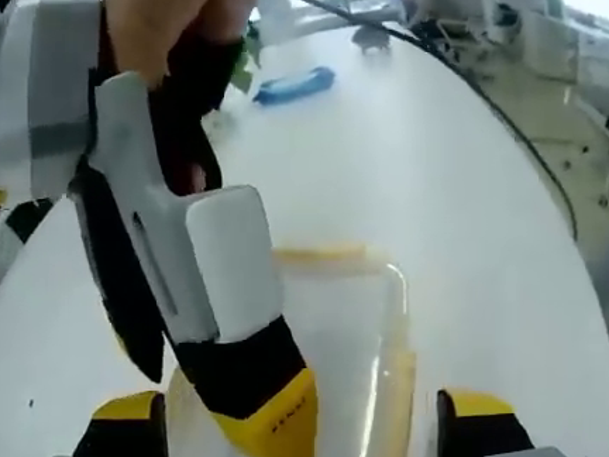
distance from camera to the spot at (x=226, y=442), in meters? roughly 0.160 m
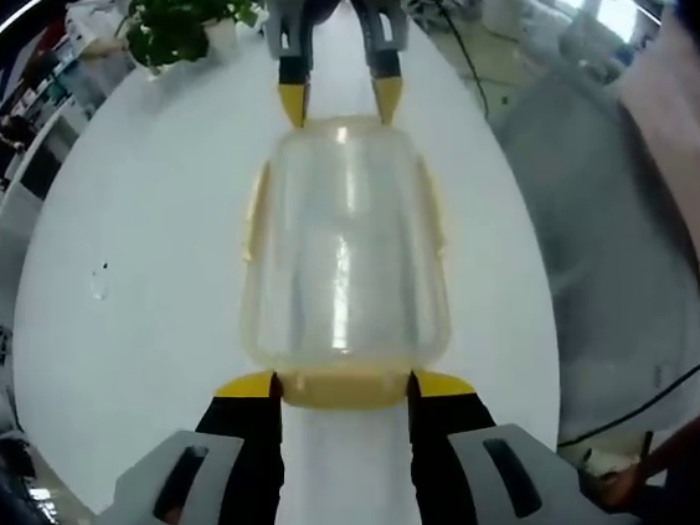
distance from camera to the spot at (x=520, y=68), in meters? roughly 1.645 m
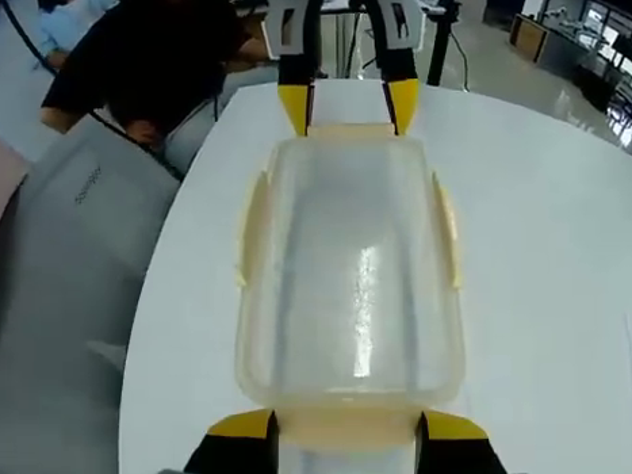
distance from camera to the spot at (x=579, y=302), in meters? roughly 0.206 m
